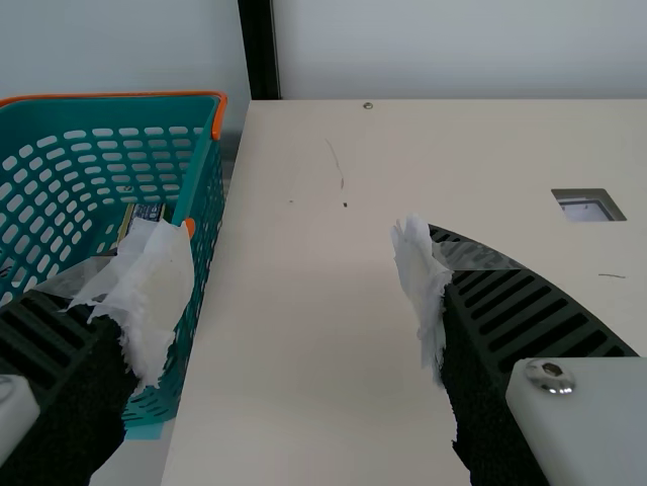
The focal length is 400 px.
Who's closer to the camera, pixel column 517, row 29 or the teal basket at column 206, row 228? teal basket at column 206, row 228
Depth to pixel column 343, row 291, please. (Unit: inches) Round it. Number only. 14
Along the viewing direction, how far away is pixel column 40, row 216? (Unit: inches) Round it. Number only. 19
